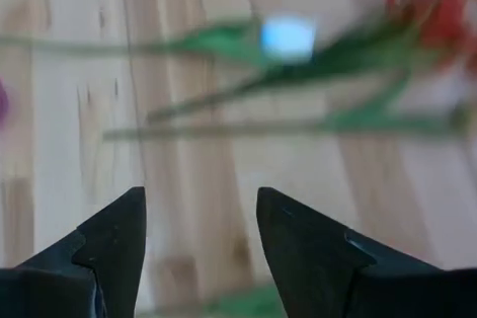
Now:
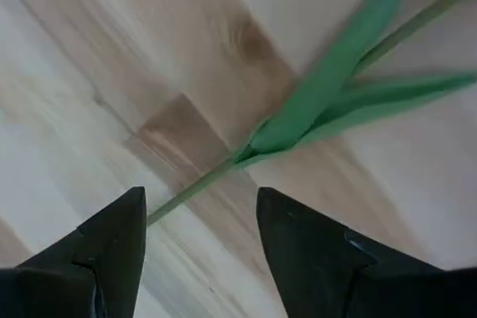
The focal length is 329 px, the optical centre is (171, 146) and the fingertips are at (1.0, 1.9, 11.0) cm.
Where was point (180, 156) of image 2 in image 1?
[174, 291]
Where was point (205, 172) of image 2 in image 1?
[186, 304]
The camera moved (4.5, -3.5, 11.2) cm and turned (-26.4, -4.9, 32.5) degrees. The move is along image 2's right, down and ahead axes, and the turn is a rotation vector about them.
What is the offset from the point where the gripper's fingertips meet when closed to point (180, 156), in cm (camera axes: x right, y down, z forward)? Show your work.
Match in image 1: (174, 291)
Lens distortion: small
Without the rotation = (174, 291) rotated by (26.4, 4.9, -32.5) degrees = (232, 109)
Shift in x = 232 - 180 = 52 px
Pixels from centre = 232 - 171 = 61 px
Depth = (focal length * move right - pixels from centre * move ahead) / shift = (329 * 4.5 - 61 * 11.2) / 52 = (1480.5 - 683.2) / 52 = 797.3 / 52 = 15.3 cm
Right of the camera = (x - centre x) * depth / focal length = (180 - 171) * 15.3 / 329 = 0.4 cm
Down from the camera = (y - centre y) * depth / focal length = (156 - 146) * 15.3 / 329 = 0.5 cm
From the fingertips = (right, down, depth) - fingertips = (0.4, 0.5, 15.3) - (1.0, 1.9, 11.0) = (-0.6, -1.4, 4.3) cm
Is that point where the fingertips would close? no
